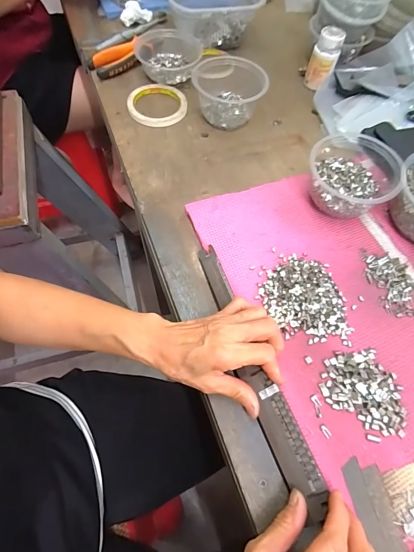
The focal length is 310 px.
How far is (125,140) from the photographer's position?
0.47 metres

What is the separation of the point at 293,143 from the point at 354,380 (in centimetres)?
37.4

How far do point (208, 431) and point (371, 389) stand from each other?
338 millimetres

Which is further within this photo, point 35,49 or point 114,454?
point 35,49

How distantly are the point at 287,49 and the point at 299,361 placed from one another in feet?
2.06

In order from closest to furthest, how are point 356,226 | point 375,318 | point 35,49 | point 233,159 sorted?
point 375,318 → point 356,226 → point 233,159 → point 35,49

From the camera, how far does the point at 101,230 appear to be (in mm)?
985

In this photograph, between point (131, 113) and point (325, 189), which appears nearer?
point (325, 189)

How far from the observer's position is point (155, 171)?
457 millimetres

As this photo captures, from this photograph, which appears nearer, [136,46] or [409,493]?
[409,493]

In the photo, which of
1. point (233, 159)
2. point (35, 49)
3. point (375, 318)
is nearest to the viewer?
point (375, 318)

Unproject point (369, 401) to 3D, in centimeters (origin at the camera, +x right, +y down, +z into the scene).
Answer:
(16.5, 12.7, 31.0)

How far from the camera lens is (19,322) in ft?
1.04

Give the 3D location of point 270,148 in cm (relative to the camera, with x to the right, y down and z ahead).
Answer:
(10.2, -20.5, 49.2)

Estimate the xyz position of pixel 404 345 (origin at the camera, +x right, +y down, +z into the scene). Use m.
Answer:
(0.224, 0.078, 0.347)

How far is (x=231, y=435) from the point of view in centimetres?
30.7

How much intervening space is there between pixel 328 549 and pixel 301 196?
14.87 inches

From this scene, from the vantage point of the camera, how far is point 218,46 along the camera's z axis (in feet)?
1.93

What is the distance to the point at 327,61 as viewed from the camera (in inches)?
20.42

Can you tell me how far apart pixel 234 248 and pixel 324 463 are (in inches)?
9.76

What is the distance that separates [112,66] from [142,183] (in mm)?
250

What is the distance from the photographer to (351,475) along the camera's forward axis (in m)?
0.29

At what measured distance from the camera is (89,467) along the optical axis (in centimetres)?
39.4
